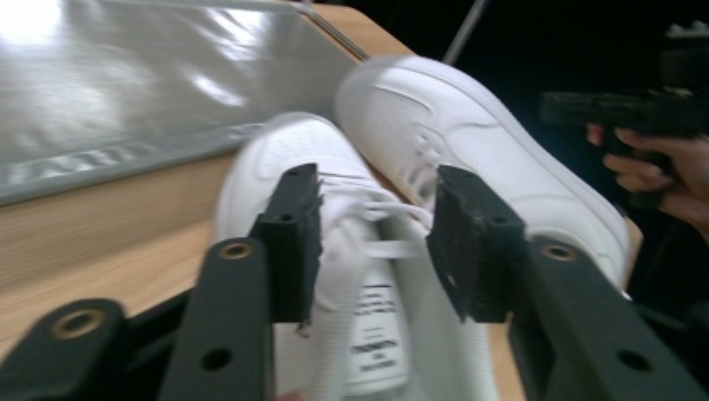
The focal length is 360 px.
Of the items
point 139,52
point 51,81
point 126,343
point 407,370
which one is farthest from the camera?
point 139,52

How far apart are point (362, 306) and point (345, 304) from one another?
0.047m

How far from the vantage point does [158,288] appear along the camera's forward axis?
7.73 inches

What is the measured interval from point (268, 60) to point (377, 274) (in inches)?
12.73

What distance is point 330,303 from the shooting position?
0.392 feet

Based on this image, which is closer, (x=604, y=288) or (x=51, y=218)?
(x=604, y=288)

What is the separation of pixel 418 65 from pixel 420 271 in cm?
19.2

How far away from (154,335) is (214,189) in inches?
7.87

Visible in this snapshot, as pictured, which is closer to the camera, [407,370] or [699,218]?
[407,370]

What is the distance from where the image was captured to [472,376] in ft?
0.495

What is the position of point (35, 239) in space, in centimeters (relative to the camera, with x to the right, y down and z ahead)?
(-16.7, 2.1, 18.9)

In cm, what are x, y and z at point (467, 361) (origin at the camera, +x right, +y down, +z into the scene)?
(4.9, 6.9, 15.3)

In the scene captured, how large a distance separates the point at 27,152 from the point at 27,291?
95 millimetres

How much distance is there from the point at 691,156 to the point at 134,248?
44.4 centimetres

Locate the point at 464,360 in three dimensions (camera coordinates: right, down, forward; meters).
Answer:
(0.048, 0.069, 0.155)

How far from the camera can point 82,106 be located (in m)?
0.259

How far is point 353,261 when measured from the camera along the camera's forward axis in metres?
0.119

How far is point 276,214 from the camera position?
0.083 metres

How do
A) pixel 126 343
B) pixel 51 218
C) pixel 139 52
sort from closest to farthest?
pixel 126 343 → pixel 51 218 → pixel 139 52

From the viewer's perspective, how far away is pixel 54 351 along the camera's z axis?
52mm

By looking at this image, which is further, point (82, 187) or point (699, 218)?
point (699, 218)

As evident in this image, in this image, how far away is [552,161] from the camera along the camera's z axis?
28.7cm

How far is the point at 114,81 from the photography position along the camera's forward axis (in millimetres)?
289
